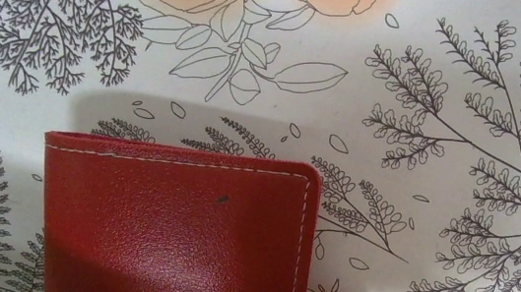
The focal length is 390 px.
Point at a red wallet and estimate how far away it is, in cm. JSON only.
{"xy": [175, 243], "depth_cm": 9.9}
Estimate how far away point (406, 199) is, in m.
0.11
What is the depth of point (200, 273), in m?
0.10
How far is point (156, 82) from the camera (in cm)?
11.0
